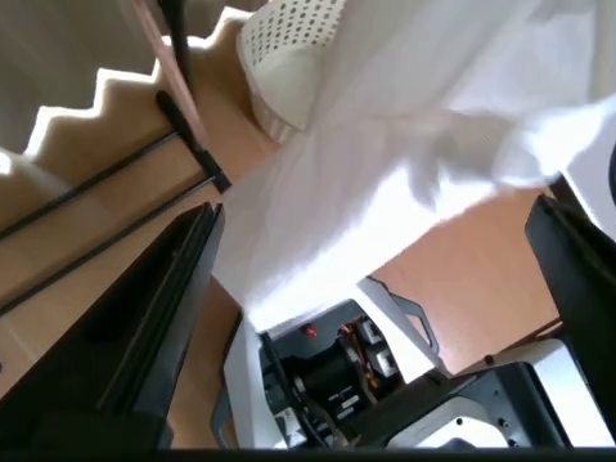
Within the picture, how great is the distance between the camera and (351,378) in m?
1.101

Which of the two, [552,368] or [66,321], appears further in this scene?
[66,321]

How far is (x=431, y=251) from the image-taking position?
143.3 cm

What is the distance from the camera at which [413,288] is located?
55.41 inches

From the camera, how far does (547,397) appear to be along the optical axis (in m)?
0.462

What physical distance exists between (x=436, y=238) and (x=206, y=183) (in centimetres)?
77.9

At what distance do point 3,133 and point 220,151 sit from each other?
0.521 m

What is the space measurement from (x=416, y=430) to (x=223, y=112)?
1122 millimetres

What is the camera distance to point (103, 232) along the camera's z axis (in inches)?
48.39

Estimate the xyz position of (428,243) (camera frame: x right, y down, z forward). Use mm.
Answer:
(416, 44, 1427)

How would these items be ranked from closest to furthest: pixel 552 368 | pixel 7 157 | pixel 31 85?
pixel 552 368, pixel 31 85, pixel 7 157

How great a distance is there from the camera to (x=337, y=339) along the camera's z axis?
111.0 centimetres

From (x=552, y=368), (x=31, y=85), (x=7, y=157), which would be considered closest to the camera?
(x=552, y=368)

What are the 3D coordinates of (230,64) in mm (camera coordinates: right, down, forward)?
(-239, -518, 1343)

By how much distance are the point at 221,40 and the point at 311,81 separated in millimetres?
303

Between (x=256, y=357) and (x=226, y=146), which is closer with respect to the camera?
(x=256, y=357)

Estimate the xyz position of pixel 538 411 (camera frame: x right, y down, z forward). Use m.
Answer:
(0.270, 0.212, 0.472)

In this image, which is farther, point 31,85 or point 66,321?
point 66,321

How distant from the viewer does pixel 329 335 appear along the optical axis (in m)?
1.085

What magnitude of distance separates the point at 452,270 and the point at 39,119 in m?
1.328

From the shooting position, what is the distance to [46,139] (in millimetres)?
1221

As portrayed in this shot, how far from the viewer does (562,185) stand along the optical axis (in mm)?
1493

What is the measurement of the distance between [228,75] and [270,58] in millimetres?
144
